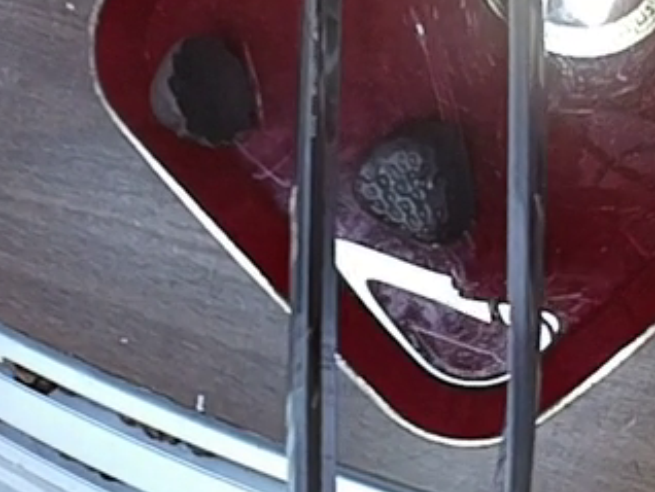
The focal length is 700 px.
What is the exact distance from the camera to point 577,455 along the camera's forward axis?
0.193 meters

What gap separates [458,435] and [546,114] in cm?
8.8

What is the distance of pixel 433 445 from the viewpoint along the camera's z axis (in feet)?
0.673

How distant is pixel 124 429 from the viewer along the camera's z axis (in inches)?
9.61

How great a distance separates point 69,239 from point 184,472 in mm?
89

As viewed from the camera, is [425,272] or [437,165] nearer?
[437,165]

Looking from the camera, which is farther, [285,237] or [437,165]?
[285,237]

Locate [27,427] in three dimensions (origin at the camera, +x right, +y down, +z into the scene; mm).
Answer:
(-119, 71, 254)

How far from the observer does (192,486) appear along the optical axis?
235 mm

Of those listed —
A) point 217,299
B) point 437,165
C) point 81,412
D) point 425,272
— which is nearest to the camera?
point 437,165

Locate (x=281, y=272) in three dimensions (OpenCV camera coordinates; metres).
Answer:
(-0.012, 0.007, 0.187)

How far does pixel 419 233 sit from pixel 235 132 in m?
0.057

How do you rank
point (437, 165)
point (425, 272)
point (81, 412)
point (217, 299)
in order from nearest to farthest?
point (437, 165)
point (425, 272)
point (217, 299)
point (81, 412)

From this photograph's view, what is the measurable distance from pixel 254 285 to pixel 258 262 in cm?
2.5

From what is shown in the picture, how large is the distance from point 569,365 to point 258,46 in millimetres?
121

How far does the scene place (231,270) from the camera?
0.210 m

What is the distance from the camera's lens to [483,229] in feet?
0.601

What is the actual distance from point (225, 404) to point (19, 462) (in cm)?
10.7

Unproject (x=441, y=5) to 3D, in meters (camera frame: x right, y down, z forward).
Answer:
(0.029, -0.063, 0.172)

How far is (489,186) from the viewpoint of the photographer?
0.180m

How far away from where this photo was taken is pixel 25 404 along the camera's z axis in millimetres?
251

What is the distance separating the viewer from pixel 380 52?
0.180m
